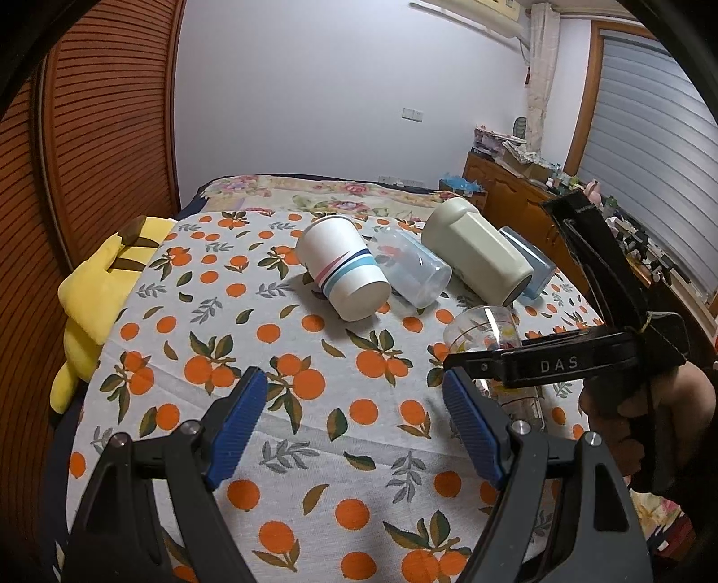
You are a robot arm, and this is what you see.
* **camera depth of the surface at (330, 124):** 1.78 meters
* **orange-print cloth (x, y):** (251, 350)
